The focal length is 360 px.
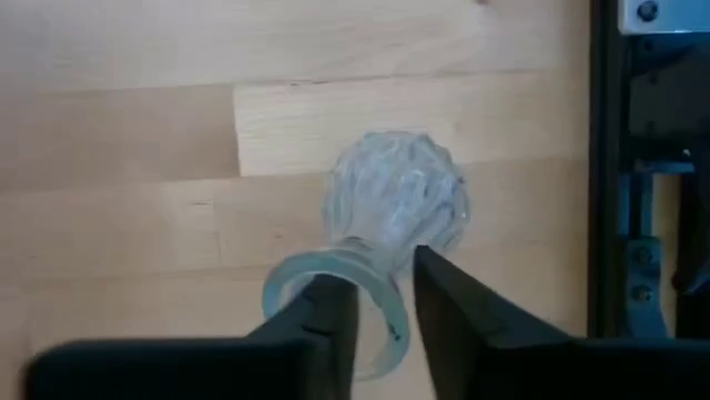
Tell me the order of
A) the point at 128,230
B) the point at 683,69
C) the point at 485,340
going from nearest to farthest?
1. the point at 485,340
2. the point at 683,69
3. the point at 128,230

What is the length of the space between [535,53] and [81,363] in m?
0.234

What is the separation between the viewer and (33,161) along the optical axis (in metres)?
0.183

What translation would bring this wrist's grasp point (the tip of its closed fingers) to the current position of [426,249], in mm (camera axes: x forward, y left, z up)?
(-12, -9, 5)

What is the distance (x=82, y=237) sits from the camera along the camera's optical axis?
0.621ft

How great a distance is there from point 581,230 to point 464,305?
7.34 inches

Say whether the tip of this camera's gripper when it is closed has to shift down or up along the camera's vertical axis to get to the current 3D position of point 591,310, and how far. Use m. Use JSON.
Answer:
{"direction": "down", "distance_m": 0.049}

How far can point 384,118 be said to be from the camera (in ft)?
0.653

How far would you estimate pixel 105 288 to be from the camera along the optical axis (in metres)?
0.193

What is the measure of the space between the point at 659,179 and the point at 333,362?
0.785 feet

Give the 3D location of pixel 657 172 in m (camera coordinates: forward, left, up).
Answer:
(0.191, -0.164, 0.013)

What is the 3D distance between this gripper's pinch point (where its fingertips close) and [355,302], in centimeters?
3.4

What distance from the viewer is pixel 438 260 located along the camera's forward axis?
9.3 cm

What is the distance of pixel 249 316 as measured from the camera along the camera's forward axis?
20.3 cm

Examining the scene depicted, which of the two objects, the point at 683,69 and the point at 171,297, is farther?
the point at 171,297

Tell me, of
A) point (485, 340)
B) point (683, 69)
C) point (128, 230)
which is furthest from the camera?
point (128, 230)

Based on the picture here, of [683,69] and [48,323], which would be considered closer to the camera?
[683,69]

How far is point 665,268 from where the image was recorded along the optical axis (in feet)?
0.688

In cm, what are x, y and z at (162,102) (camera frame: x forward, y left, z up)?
(18.7, 10.0, 4.9)

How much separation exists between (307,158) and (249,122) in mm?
36

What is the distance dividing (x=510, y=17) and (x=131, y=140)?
21.7 centimetres

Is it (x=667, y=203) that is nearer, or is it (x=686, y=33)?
(x=686, y=33)

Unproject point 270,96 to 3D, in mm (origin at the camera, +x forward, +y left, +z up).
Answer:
(192, 44, 54)

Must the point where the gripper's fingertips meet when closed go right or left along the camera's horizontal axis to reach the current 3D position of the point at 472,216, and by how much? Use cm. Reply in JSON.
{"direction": "right", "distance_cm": 5.9}

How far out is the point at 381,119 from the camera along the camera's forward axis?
0.652 ft

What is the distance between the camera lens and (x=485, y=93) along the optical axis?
0.666ft

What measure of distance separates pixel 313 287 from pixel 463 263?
15.6 centimetres
